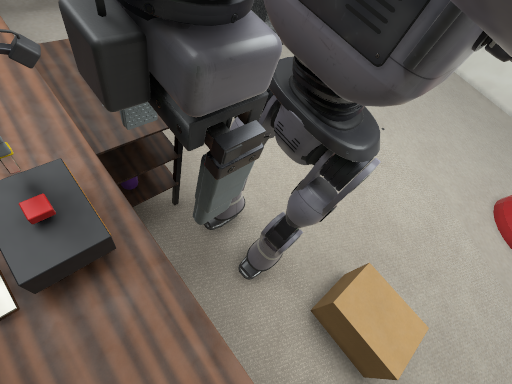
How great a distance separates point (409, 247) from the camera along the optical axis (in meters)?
1.661

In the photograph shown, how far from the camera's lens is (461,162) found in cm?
223.9

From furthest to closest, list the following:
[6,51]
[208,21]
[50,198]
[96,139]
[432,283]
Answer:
[432,283]
[96,139]
[50,198]
[6,51]
[208,21]

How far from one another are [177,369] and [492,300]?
6.369ft

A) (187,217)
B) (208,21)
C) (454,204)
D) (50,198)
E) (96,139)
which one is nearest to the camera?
(208,21)

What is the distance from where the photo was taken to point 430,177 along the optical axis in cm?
204.0

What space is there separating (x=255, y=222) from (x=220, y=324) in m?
0.514

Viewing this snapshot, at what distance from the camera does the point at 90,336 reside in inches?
17.51

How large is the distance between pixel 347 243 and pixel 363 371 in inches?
23.73

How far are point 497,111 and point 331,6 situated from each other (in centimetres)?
346.5

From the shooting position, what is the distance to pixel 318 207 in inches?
29.87

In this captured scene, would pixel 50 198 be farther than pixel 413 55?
Yes

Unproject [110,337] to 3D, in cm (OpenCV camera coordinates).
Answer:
(-23.5, 23.5, 45.1)

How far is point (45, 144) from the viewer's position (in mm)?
586

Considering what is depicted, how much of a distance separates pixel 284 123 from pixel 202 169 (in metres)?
0.554

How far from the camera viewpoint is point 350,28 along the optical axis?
386 millimetres

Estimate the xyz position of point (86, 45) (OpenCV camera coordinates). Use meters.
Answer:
(-0.064, -0.056, 0.106)

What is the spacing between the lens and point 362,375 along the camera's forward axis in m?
1.226

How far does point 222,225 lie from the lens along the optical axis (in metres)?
1.391

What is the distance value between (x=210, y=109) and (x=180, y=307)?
0.465 meters

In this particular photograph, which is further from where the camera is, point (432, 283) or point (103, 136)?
point (432, 283)

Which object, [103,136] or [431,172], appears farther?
[431,172]

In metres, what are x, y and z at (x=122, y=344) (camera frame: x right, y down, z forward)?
(-0.215, 0.246, 0.451)
